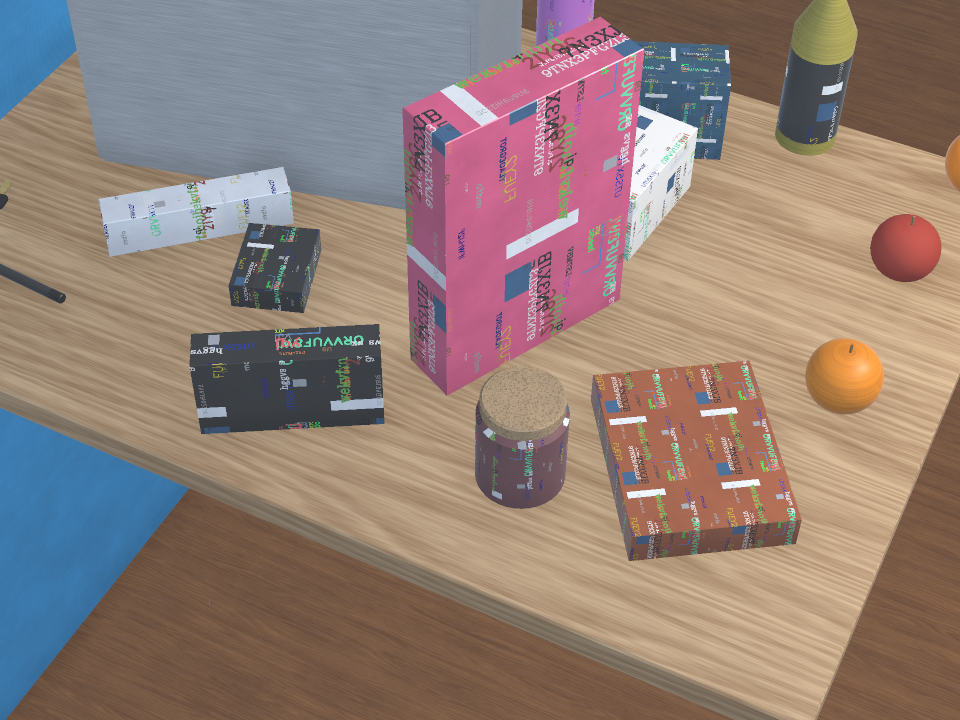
Measure the straight-line distance from pixel column 761, row 564 to the box at column 195, row 211. Roughly is fine. Answer in a sentence. Going straight from pixel column 761, row 564 to the box at column 195, row 211 covers 2 feet.
Tell me how far into the scene the box at column 195, row 211 sits, measured from the camera. Roughly is fine. Answer in a sentence. The camera is separated from the box at column 195, row 211 by 5 feet.
How far off is the jar at column 521, row 437 from whoever took this picture? Roughly is fine. Answer in a sentence. The depth at the jar at column 521, row 437 is 4 feet.
